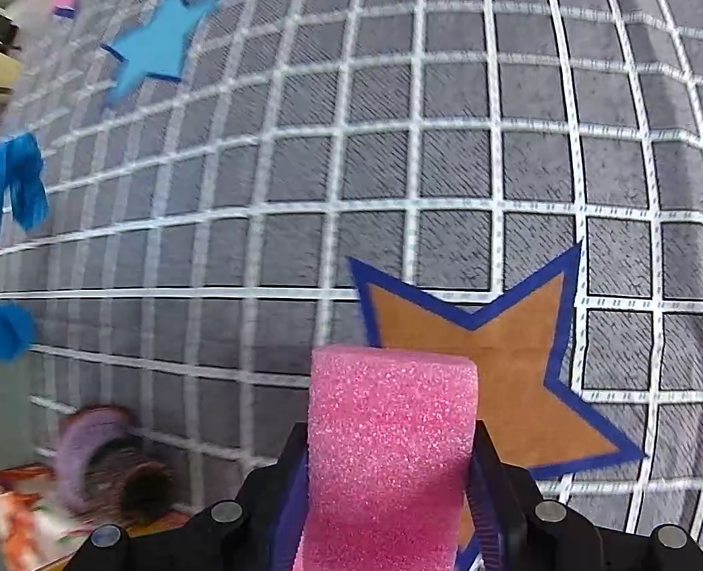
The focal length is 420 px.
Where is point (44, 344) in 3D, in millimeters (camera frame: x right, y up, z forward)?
(-258, -41, 276)

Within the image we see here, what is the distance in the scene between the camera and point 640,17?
0.554ft

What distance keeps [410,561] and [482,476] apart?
0.112 ft

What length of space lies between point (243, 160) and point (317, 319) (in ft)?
0.344

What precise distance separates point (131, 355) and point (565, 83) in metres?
0.305

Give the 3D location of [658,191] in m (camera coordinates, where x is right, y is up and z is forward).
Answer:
(0.150, 0.052, 0.162)

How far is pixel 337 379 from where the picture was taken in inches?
3.99

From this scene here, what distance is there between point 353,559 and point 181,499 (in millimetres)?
179

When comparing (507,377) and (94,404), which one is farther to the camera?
(94,404)

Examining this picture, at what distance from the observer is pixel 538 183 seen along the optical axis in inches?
7.18

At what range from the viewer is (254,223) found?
224 mm

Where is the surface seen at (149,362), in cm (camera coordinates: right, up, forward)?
(-12.8, -4.5, 23.7)

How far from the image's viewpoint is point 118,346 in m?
0.248

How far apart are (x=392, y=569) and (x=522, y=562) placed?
47 mm

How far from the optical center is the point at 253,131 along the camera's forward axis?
0.763 feet

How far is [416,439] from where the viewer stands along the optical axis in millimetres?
96

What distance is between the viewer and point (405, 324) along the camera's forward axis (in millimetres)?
194

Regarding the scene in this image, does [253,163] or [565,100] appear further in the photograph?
[253,163]

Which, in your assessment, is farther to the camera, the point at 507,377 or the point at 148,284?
the point at 148,284

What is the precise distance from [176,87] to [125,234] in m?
0.111

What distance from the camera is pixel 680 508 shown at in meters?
0.137
